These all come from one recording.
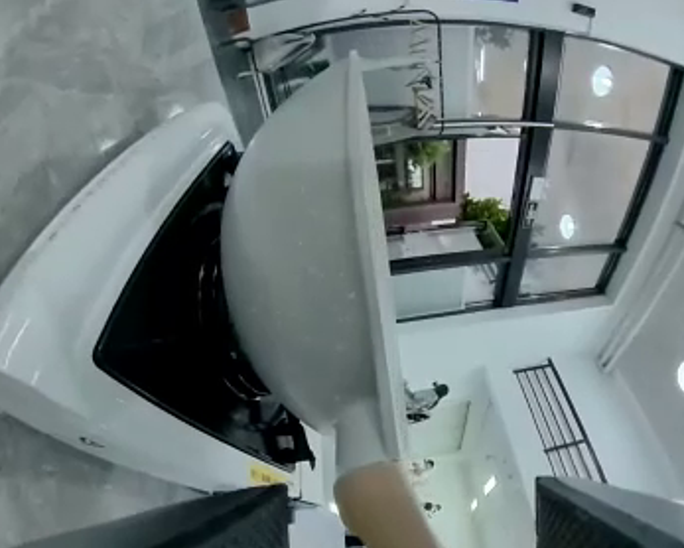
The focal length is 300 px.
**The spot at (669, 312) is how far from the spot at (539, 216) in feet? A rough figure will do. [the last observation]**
8 feet

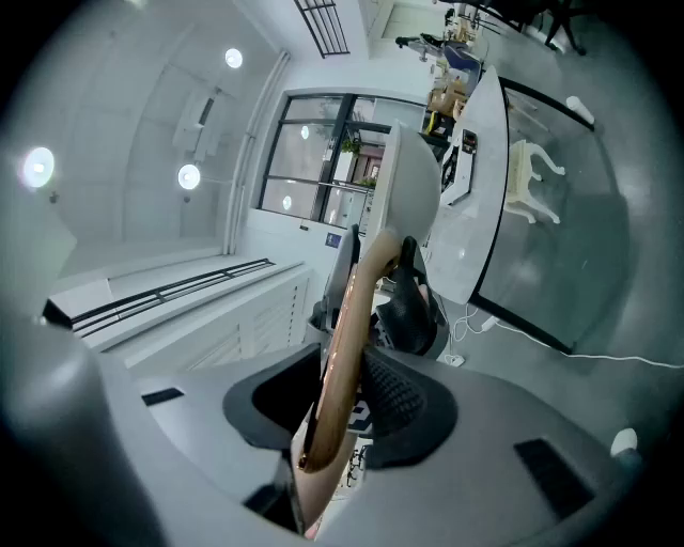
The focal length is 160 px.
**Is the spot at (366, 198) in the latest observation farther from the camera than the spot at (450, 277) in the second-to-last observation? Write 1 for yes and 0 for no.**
0

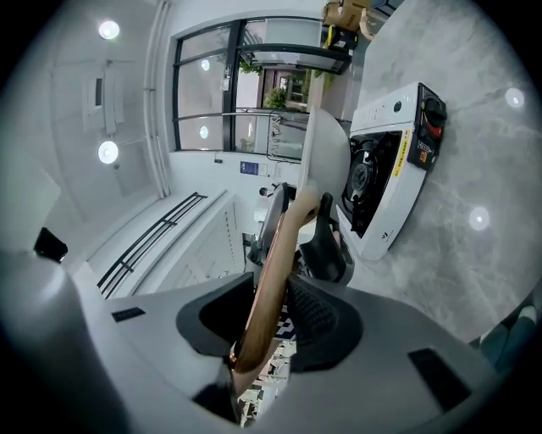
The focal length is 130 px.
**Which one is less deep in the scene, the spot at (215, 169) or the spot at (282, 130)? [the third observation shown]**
the spot at (282, 130)

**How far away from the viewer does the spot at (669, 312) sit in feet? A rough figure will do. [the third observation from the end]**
8 feet

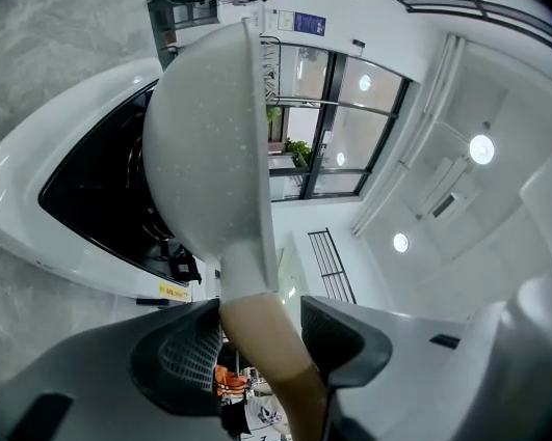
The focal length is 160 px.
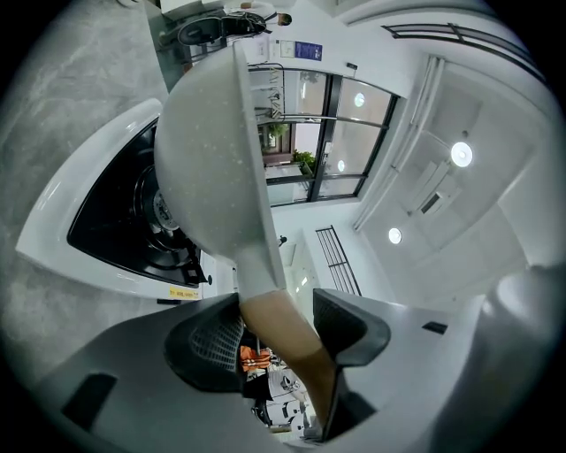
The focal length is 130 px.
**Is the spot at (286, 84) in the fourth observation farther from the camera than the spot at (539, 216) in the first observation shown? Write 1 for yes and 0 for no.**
0

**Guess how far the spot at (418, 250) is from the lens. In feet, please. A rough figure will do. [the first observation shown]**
10 feet

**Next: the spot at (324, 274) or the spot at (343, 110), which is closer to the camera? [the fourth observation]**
the spot at (343, 110)

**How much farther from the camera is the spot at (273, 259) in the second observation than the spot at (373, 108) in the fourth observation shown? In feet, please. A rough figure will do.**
4 feet

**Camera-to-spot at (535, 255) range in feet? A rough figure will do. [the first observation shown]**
10 feet

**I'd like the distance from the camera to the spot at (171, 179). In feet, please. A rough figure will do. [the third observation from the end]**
10 feet

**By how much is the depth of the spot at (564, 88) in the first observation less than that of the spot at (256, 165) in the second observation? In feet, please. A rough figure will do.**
3 feet

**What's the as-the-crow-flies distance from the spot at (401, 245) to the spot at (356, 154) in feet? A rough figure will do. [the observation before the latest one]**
8 feet

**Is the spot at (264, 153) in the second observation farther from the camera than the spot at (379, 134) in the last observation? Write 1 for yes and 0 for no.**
1

